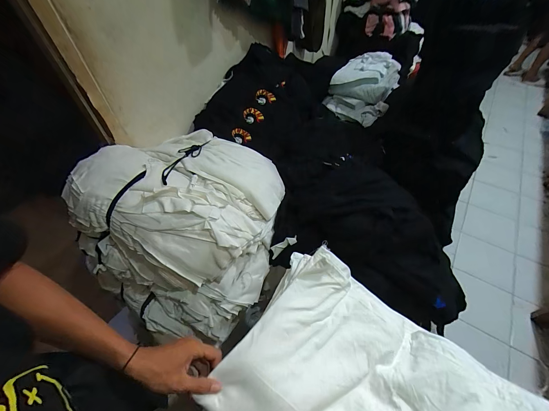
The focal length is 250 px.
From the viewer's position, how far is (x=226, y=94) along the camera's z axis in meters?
1.20

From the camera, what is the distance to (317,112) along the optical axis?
1103mm

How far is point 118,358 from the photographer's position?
14.34 inches

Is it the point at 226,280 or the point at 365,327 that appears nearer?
the point at 365,327

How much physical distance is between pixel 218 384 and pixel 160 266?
33.7 centimetres

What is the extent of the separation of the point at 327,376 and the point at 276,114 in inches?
37.55

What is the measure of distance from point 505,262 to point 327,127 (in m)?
1.32

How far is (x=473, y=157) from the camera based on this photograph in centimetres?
112.7

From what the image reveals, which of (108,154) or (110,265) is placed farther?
(108,154)

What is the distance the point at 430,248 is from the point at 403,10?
4.557ft

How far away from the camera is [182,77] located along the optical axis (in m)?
1.03

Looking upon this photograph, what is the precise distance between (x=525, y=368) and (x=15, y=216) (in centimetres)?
221.8

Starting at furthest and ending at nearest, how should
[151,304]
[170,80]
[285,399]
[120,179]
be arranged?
[170,80] → [151,304] → [120,179] → [285,399]

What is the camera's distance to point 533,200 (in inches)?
67.60

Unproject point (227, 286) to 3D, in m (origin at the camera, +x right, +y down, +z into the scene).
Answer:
(-0.139, 0.239, 0.733)

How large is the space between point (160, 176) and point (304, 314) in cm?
53.3

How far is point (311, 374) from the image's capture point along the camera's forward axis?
42.8 cm

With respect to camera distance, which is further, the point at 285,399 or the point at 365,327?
the point at 365,327

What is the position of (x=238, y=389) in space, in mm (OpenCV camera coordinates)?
(-58, 297, 400)

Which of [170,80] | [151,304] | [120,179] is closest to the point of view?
[120,179]

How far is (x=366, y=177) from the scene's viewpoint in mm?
814

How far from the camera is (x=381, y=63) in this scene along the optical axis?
4.318 ft

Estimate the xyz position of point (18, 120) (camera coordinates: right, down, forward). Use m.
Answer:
(-0.839, -0.278, 0.813)
